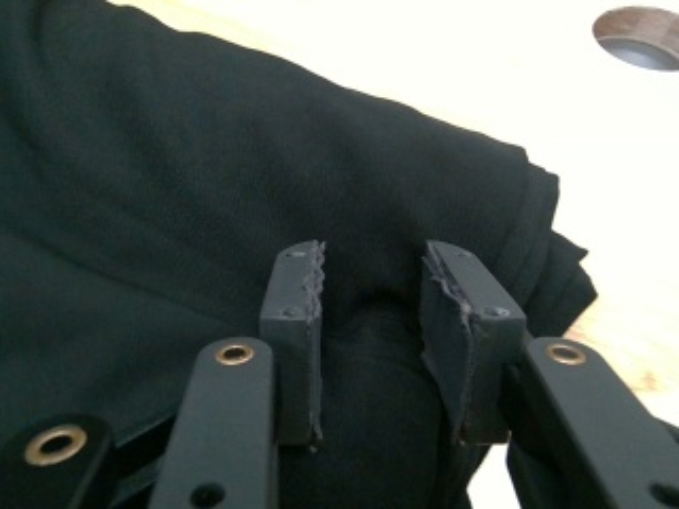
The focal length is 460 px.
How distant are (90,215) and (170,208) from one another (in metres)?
0.020

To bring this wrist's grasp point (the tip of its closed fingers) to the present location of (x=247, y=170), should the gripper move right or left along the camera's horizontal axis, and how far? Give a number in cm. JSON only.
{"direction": "left", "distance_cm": 3.1}

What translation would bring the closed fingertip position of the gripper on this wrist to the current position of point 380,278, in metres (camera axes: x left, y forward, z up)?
(-0.002, -0.002, 0.001)

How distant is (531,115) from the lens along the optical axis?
188 millimetres

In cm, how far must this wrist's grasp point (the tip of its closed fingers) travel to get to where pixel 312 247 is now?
1.9

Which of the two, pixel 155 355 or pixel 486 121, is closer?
pixel 155 355

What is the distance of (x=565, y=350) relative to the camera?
69 millimetres

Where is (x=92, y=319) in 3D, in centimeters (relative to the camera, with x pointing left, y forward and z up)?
(5.2, 9.6, -1.4)

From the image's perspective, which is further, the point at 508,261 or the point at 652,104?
the point at 652,104

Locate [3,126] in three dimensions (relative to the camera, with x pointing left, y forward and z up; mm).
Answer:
(96, 130, 37)

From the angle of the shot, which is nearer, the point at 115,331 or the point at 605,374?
the point at 605,374

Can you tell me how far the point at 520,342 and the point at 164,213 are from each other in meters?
0.086

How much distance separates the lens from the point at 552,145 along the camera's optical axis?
0.178m

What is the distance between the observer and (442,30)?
220 mm

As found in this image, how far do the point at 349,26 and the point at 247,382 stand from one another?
0.684 ft

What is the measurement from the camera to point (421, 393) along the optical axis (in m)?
0.096

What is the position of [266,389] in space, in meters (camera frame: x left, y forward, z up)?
(0.010, 0.061, -0.018)

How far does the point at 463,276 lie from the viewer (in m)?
0.086

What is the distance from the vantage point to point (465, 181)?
0.374 ft

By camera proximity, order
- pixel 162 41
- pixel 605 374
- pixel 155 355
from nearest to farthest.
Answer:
pixel 605 374 < pixel 155 355 < pixel 162 41

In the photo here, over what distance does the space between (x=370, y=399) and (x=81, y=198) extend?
0.283 feet

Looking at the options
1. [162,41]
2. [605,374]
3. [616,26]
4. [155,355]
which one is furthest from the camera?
[616,26]

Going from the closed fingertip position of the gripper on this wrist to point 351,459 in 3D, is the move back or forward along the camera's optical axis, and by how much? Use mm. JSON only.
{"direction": "back", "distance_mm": 24}

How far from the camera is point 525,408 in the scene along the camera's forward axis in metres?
0.067

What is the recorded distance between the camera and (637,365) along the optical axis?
0.132 metres

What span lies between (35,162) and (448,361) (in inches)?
4.62

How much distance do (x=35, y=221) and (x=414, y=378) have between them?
99 mm
